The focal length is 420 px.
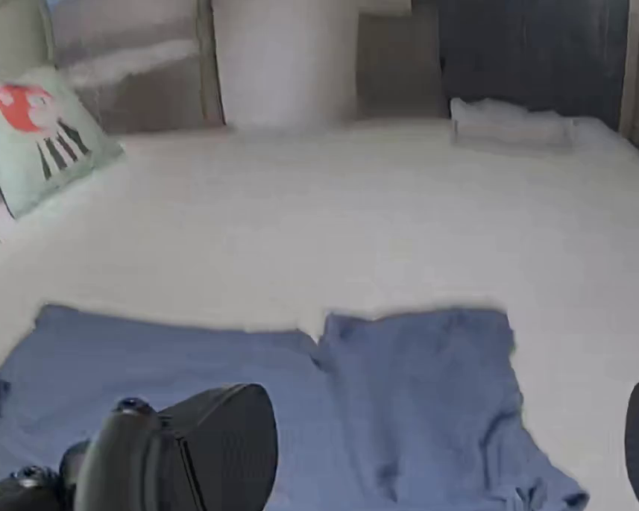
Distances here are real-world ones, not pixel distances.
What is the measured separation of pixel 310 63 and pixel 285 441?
2.628 meters

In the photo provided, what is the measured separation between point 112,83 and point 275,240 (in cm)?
177.0

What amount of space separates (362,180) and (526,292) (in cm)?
44.0

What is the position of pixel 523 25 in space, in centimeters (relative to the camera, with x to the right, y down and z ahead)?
(120.7, -144.0, 214.9)

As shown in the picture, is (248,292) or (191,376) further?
(248,292)

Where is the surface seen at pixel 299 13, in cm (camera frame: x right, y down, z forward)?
(-21.3, -150.6, 243.6)

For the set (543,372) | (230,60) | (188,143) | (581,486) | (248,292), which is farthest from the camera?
(230,60)

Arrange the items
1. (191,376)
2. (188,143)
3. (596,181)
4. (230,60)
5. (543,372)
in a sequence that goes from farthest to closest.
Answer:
(230,60), (188,143), (596,181), (191,376), (543,372)

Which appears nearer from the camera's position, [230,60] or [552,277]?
[552,277]

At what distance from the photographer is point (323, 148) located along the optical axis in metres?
1.033

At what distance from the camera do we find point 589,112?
231.3 cm

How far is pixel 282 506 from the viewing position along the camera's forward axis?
0.297 m

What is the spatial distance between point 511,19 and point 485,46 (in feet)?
0.809

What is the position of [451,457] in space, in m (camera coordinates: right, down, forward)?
(0.088, 0.155, 0.289)

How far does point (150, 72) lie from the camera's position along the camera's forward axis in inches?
84.48

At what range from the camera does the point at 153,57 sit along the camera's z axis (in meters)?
2.144

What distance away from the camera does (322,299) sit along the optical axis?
51.2cm

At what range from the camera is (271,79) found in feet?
8.819

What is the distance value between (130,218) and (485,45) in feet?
7.786

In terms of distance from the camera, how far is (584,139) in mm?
875

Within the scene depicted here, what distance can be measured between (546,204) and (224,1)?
2.657 meters

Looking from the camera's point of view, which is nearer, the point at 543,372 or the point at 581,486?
the point at 581,486

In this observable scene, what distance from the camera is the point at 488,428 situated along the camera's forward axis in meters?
0.299
